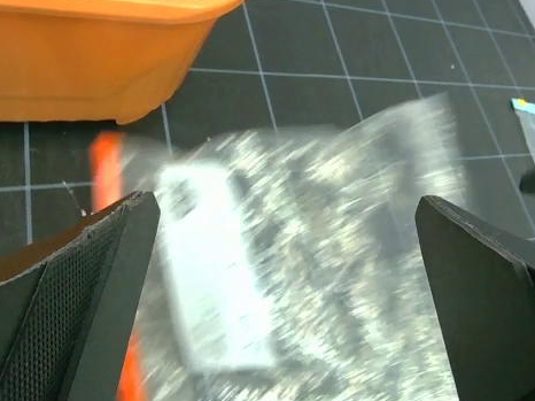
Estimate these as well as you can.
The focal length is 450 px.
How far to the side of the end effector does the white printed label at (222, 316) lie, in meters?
0.05 left
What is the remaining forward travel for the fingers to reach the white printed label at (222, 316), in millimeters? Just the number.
33
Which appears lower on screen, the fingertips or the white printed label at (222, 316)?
the white printed label at (222, 316)
